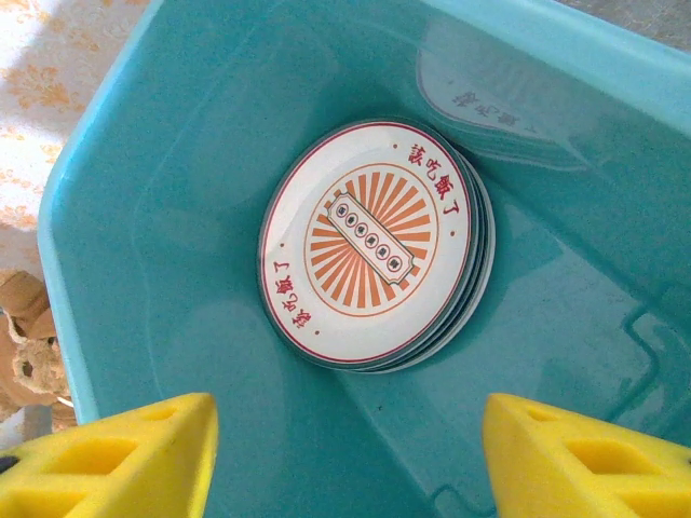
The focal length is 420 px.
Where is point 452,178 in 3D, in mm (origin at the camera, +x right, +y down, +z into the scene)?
(65, -49, 266)

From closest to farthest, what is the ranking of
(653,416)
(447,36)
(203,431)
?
(203,431), (447,36), (653,416)

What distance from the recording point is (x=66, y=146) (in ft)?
0.842

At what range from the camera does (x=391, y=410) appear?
0.296m

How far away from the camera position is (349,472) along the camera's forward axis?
249 mm

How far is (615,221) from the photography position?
0.189 metres

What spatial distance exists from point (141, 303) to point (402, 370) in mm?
175

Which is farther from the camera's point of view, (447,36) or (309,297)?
(309,297)

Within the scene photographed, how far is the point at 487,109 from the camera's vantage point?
186mm

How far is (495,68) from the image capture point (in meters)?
0.138

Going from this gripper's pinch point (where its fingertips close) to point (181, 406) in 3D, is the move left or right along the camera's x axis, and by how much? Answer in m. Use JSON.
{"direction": "left", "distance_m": 0.033}

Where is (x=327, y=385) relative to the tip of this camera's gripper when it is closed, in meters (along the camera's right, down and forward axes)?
(-0.016, 0.057, 0.206)

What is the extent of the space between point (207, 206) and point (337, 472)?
0.206 meters

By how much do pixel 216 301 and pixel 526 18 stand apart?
0.823 ft

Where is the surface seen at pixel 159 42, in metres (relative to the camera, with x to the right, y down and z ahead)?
(-0.108, -0.120, 0.236)

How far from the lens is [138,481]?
0.199 feet

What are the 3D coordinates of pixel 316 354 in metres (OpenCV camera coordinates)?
(-0.023, 0.069, 0.294)

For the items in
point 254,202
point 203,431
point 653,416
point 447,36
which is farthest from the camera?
point 254,202

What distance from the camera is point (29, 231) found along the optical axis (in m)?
0.559

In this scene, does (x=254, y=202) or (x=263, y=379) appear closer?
(x=263, y=379)

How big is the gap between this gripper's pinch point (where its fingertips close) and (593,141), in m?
0.111

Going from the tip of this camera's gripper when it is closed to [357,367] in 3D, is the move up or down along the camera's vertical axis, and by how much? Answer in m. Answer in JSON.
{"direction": "down", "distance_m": 0.038}

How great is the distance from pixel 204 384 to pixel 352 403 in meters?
0.114

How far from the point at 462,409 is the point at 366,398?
0.069 meters

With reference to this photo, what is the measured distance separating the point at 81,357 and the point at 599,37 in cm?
22.7

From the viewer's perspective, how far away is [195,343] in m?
0.248

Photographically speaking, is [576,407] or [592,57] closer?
[592,57]
